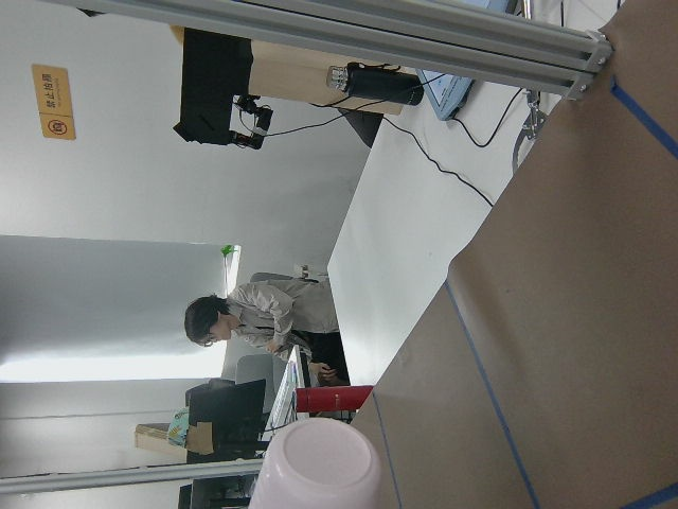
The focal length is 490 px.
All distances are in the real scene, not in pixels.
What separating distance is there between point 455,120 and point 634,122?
0.547 m

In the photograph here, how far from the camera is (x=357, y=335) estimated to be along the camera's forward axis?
149.9cm

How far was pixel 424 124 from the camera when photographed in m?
1.153

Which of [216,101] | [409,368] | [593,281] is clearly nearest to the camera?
[593,281]

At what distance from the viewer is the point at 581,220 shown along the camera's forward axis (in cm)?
55.5

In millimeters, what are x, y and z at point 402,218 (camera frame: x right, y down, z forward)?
(157, -86, 1244)

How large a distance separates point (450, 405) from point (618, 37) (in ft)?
1.861

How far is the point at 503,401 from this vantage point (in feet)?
2.203

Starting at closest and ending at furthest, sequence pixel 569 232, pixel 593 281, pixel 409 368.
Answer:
1. pixel 593 281
2. pixel 569 232
3. pixel 409 368

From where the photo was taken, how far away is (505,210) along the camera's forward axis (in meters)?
0.684

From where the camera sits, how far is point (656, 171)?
46.8 centimetres

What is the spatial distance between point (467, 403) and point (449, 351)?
0.295 ft

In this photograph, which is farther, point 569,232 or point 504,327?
point 504,327

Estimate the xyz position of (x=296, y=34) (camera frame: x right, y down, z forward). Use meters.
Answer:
(-0.040, -0.197, 0.441)

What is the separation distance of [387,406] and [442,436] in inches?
8.88

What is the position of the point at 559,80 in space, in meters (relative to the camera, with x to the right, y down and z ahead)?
(0.239, -0.188, 0.533)

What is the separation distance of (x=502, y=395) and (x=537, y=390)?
0.073 m

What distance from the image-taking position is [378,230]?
1384 mm

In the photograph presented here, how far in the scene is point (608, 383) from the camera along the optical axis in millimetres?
511

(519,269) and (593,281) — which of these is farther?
(519,269)

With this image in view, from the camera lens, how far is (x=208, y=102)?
46.09 inches

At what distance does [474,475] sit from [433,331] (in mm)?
237

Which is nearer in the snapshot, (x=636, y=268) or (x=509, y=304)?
(x=636, y=268)
